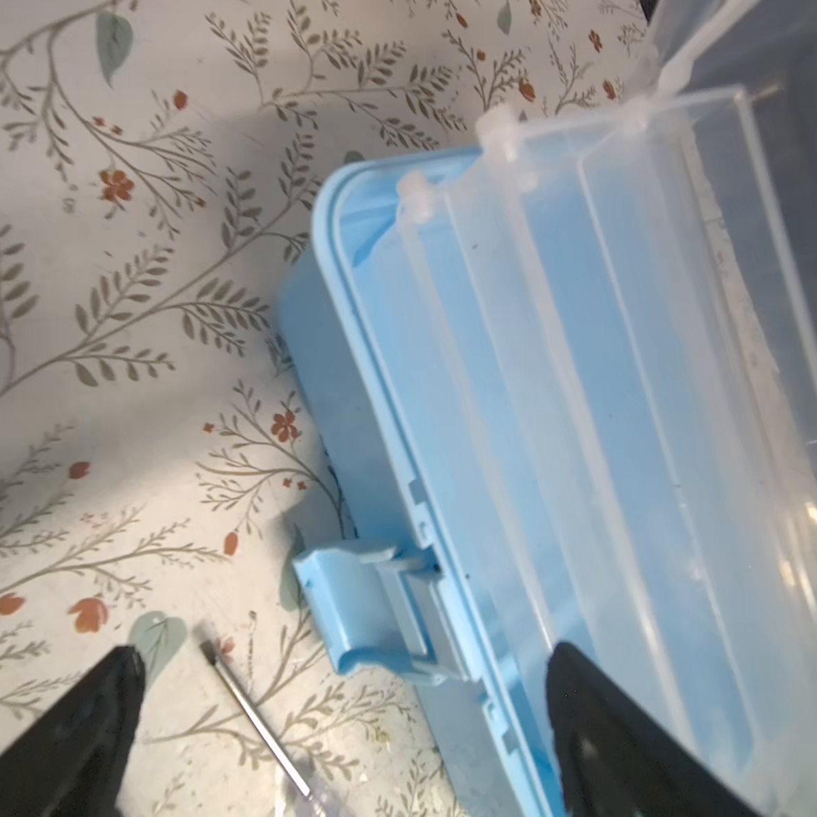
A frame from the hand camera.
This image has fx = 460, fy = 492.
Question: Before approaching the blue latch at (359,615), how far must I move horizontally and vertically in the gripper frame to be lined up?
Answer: The gripper should go 0.8 centimeters right and 4.9 centimeters down.

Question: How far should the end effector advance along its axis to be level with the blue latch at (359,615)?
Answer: It's 5.5 centimeters.

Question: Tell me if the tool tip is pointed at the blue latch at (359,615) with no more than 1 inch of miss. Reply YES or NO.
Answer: NO

